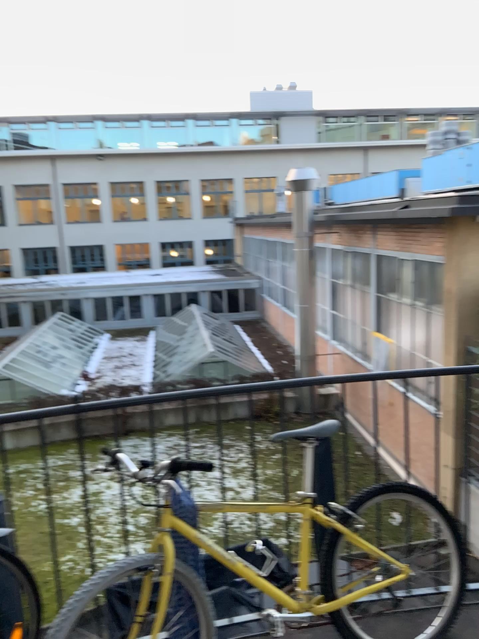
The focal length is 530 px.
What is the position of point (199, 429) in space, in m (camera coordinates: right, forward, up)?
(-0.15, 2.02, -0.44)

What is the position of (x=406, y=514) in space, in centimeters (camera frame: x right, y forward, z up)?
(68, 214, -81)

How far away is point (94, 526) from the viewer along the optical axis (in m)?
1.97

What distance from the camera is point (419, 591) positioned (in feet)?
7.04

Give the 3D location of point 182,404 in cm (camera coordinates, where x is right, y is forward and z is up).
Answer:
(-21, 199, -34)

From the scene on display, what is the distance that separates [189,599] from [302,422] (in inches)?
29.6

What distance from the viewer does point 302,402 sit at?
6.91 feet

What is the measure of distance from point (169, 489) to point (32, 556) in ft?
1.90

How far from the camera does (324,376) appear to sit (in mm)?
2105

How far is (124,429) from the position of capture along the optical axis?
1.94 m

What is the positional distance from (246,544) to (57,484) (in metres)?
0.71

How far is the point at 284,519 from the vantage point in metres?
1.98

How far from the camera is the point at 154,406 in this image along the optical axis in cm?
196

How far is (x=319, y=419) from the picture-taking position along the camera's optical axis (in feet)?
6.93

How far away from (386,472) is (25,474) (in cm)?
138

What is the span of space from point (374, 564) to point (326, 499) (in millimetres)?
286

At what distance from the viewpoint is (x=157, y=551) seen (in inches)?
69.4
